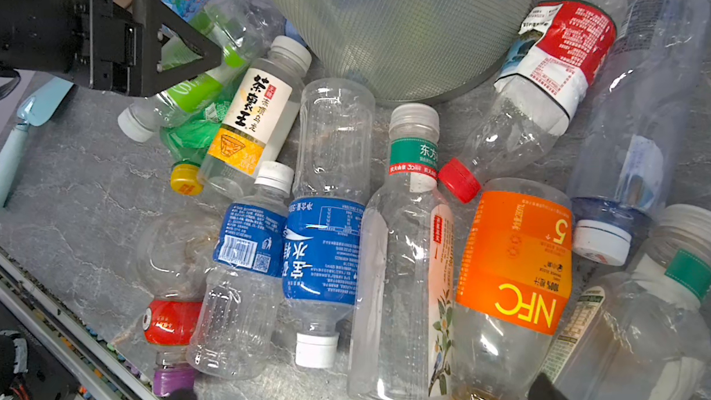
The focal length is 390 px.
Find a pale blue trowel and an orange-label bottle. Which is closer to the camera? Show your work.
Pale blue trowel: pixel (38, 109), depth ≈ 51.1 cm
Orange-label bottle: pixel (514, 281), depth ≈ 24.4 cm
Compare the depths: 24.4 < 51.1
Closer to the camera: orange-label bottle
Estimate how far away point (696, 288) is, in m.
0.224
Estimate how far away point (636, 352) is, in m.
0.215
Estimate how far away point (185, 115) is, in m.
0.374
